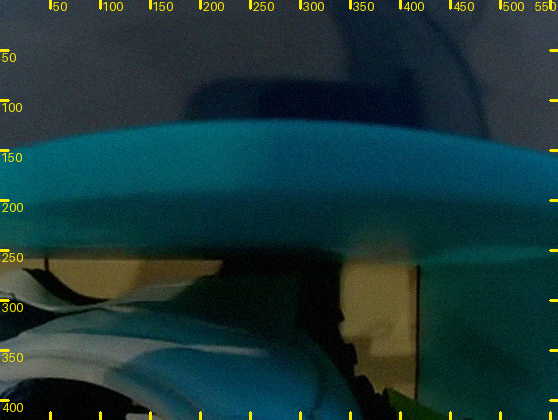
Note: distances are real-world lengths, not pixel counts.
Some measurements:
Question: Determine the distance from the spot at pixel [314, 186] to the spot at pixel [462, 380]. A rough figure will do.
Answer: I'd say 0.11 m.

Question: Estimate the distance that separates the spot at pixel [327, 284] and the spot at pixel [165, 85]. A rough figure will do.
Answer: Roughly 0.15 m.

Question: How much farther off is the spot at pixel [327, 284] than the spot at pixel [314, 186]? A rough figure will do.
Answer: About 0.12 m.

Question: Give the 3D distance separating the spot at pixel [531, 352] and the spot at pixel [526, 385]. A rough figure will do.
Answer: Looks like 0.01 m.

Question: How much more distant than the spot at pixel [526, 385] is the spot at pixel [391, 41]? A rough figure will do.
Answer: I'd say 0.12 m.

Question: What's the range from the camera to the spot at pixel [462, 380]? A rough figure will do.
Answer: Roughly 0.11 m.

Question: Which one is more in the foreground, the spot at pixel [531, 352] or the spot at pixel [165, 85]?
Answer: Pretty sure it's the spot at pixel [531, 352].

